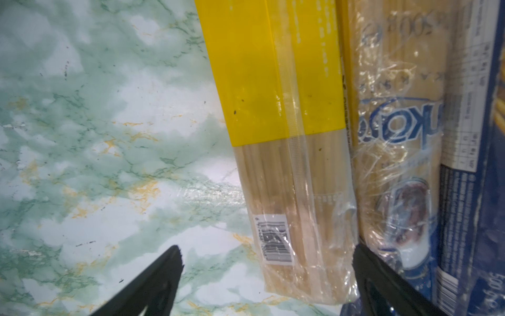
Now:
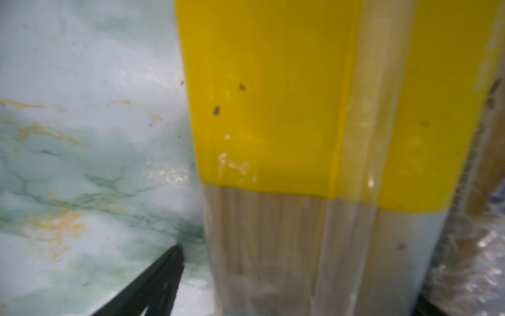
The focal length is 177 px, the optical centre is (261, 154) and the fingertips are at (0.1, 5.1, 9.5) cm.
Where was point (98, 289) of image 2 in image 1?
[164, 233]
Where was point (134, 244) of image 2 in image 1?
[184, 199]
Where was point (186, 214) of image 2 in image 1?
[211, 176]
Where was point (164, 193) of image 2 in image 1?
[199, 164]
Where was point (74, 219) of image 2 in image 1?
[153, 185]
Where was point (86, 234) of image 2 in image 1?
[159, 194]
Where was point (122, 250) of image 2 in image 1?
[177, 203]
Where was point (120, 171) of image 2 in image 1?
[176, 153]
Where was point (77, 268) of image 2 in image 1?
[153, 218]
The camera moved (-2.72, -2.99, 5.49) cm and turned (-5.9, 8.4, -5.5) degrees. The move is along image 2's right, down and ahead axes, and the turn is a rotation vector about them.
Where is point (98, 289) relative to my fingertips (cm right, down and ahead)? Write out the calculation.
Same point in image 1: (164, 233)
Lens distortion: small
Without the rotation = (164, 233) rotated by (5.9, -8.4, 5.5) degrees = (125, 207)
Shift in y = 207 - 289 = -82 px
Pixels from centre = 207 - 154 = 53 px
Depth = (focal length * move down - pixels from centre * move ahead) / shift = (177 * (-2.99) - 53 * 5.49) / (-82) = (-529.23 - 290.97) / (-82) = -820.2 / (-82) = 10.0 cm
Right of the camera ~ -9.3 cm
Down from the camera ~ 7.1 cm
From the fingertips = (right, down, depth) - fingertips = (-9.3, 7.1, 10.0) - (0.1, 5.1, 9.5) = (-9.4, 2.0, 0.5) cm
Would closing now pinch that exact spot? no
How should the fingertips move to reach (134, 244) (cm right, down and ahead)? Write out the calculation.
Same point in image 1: (184, 199)
Lens distortion: small
Without the rotation = (184, 199) rotated by (5.9, -8.4, 5.5) degrees = (149, 174)
Shift in y = 174 - 244 = -70 px
Pixels from centre = 174 - 154 = 20 px
Depth = (focal length * move down - pixels from centre * move ahead) / shift = (177 * (-2.99) - 20 * 5.49) / (-70) = (-529.23 - 109.8) / (-70) = -639.03 / (-70) = 9.1 cm
Right of the camera ~ -6.6 cm
Down from the camera ~ 4.3 cm
From the fingertips = (right, down, depth) - fingertips = (-6.6, 4.3, 9.1) - (0.1, 5.1, 9.5) = (-6.7, -0.8, -0.4) cm
Would closing now pinch that exact spot? no
